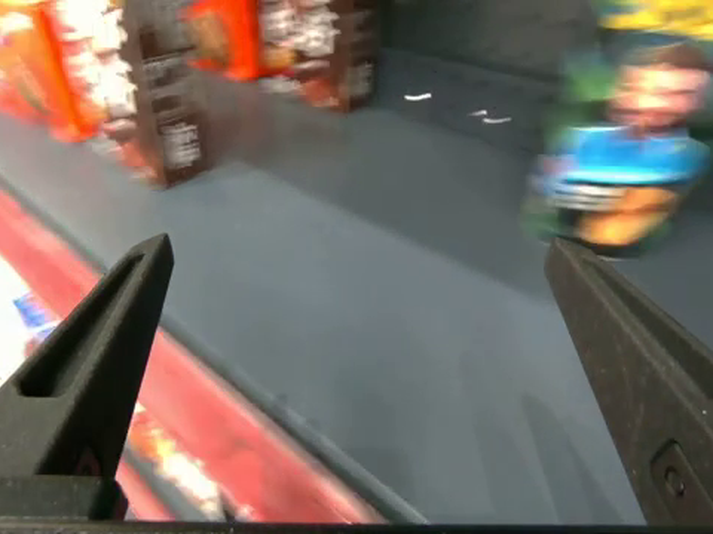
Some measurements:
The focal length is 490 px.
Operator: Tell me the distance from the viewpoint to pixel 574,467. Give it in cm.
Robot: 18.5 centimetres
Operator: I'm trying to tell which is farther from the camera, pixel 91,359 or pixel 327,370.
Robot: pixel 327,370
Operator: How far away from the viewer does pixel 282,181 sit, in cm?
Robot: 30.3 centimetres
